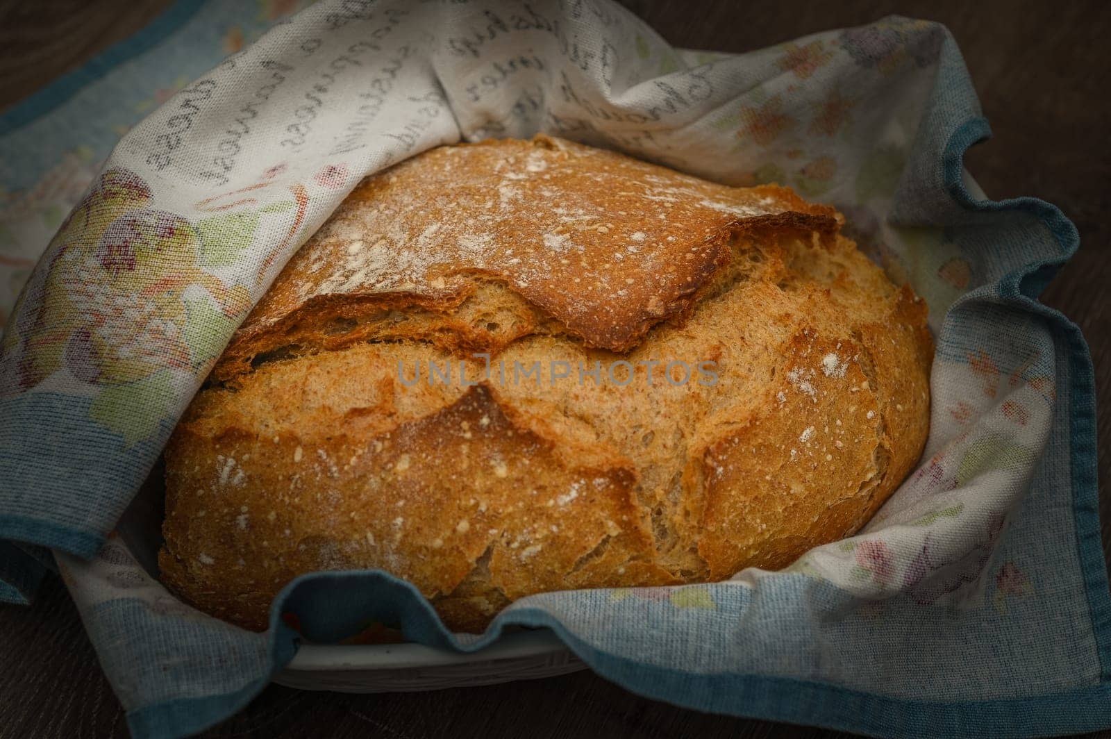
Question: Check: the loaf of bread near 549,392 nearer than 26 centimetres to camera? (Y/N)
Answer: N

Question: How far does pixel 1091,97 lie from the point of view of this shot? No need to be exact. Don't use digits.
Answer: fifty-five centimetres

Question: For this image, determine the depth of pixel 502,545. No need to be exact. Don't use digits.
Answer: forty-two centimetres

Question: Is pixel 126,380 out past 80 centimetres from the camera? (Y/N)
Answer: N

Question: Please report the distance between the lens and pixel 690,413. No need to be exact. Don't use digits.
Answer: forty-three centimetres

